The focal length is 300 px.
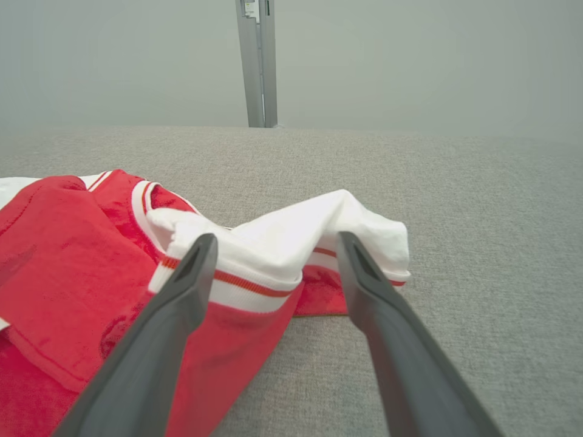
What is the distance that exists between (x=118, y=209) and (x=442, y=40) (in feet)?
2.141

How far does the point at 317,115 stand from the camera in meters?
0.708

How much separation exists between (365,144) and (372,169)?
69 mm

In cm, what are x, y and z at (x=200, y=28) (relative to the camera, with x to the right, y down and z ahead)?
(-19.0, -39.6, 60.2)

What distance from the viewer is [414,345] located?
2.65 inches

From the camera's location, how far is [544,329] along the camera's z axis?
0.590 feet

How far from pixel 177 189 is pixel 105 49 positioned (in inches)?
23.72

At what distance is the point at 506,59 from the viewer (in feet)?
1.958

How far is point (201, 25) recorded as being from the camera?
0.598m

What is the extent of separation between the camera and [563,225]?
25.1 cm

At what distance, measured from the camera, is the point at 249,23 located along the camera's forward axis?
23.34 inches

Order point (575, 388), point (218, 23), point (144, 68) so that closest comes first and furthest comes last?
point (575, 388), point (218, 23), point (144, 68)

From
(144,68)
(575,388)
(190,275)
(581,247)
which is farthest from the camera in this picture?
(144,68)

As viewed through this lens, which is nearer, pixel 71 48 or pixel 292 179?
pixel 292 179

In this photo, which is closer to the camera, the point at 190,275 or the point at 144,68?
the point at 190,275

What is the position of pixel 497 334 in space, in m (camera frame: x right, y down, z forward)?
(0.116, 0.066, 0.177)

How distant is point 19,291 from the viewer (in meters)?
0.171

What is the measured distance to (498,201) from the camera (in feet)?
0.892

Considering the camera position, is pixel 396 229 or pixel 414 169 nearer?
pixel 396 229

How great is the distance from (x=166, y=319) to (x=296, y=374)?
0.356 ft

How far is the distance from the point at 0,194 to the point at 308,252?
33.5 cm

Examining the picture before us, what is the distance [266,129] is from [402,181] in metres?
0.196

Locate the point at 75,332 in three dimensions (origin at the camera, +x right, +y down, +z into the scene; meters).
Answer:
(-0.123, 0.065, 0.158)
